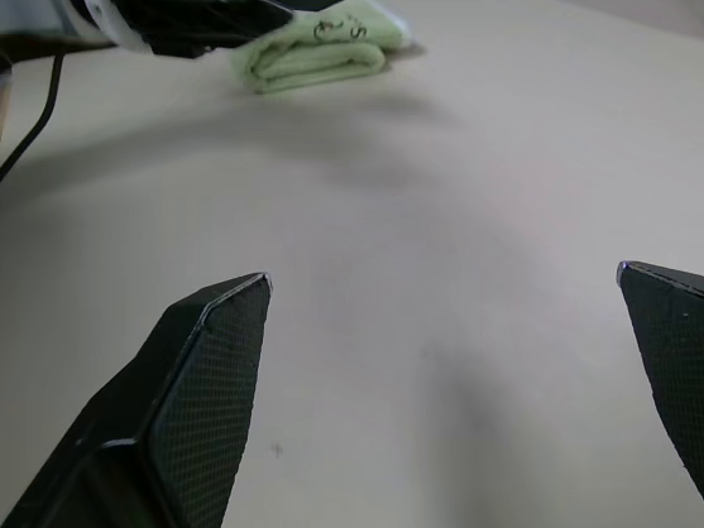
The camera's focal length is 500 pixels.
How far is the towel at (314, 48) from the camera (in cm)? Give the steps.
True size ≈ 15.4 cm
Opposite edges: (237, 71), (403, 22)
Size in pixels = √((403 - 237)² + (71 - 22)²) = 173 px
Distance = focal length × true size / size in pixels = 500 × 15.4 / 173 = 44.5 cm
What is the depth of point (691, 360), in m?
0.08
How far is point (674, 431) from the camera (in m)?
0.08
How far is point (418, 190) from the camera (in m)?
0.29
